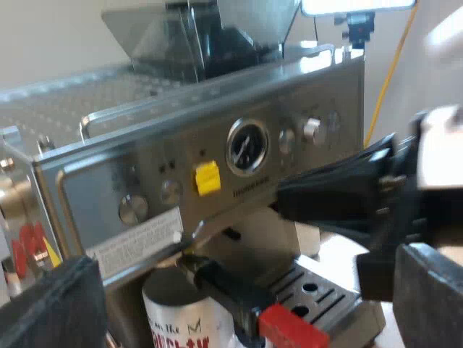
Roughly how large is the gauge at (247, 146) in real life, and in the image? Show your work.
Actual span ≈ 4.5 cm
Endpoints: (245, 176), (249, 119)
Span in pixels = √((249 - 245)² + (176 - 119)²) = 57 px
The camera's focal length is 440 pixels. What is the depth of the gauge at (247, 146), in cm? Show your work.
Distance = focal length · actual span / span in pixels = 440 · 4.5 / 57 = 34.7 cm
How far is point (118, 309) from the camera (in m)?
0.430
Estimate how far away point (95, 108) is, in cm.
34.0
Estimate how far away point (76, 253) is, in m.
0.266
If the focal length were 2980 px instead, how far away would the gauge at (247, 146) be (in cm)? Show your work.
Distance = focal length · actual span / span in pixels = 2980 · 4.5 / 57 = 235.3 cm
